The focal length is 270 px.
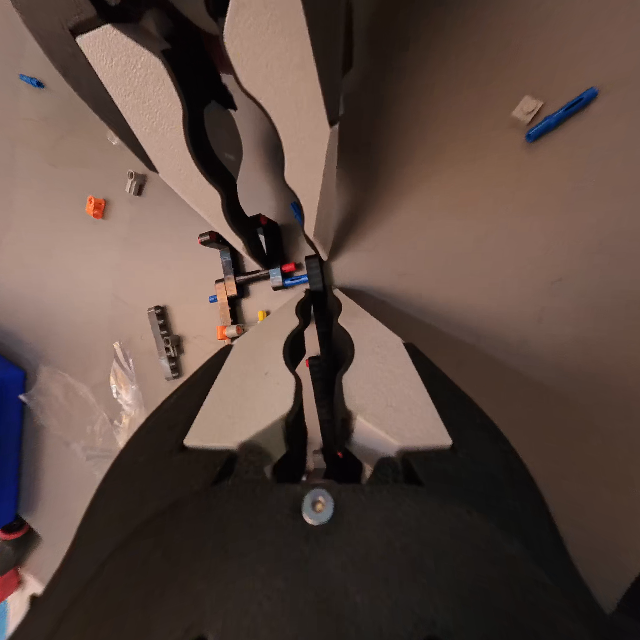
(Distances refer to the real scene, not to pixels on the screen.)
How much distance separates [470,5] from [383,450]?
0.613ft

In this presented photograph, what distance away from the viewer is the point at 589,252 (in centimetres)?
11.3

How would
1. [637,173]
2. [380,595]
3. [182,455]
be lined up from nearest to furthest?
1. [380,595]
2. [182,455]
3. [637,173]

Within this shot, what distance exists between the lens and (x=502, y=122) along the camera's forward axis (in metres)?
0.119

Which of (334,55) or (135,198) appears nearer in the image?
(334,55)

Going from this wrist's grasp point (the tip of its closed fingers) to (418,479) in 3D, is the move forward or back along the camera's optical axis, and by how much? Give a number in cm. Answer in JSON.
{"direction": "back", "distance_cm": 9.4}

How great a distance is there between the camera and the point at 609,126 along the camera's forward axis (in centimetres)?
10.7

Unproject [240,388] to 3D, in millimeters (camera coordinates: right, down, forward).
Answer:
(-23, 20, 78)

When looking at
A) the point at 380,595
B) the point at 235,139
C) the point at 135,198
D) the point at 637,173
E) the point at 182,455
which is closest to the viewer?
the point at 380,595

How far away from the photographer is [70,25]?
0.263 ft

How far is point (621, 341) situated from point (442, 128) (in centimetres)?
12.1

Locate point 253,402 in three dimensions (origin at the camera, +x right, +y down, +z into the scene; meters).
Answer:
(-0.018, 0.023, 0.074)

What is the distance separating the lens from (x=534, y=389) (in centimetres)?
12.4

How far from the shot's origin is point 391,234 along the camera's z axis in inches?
5.50

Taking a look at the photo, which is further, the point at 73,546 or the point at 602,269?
the point at 602,269

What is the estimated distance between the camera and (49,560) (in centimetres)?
32.1

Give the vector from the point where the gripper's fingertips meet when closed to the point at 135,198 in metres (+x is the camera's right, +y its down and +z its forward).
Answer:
(-0.136, -0.074, 0.046)

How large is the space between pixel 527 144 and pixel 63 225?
0.328 meters

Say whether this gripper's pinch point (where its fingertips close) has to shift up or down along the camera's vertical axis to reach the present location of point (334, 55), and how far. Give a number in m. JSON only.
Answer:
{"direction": "up", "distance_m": 0.063}

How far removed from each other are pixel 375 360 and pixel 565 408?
0.102m

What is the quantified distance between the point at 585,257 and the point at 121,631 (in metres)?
0.174

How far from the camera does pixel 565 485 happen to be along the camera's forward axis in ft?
0.404

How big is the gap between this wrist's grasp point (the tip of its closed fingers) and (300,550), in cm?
12.0

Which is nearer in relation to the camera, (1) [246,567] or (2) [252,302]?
(1) [246,567]

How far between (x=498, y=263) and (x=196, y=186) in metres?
0.139

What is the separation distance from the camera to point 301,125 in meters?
0.094

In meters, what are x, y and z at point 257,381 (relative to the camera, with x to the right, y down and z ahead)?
(-0.019, 0.018, 0.080)
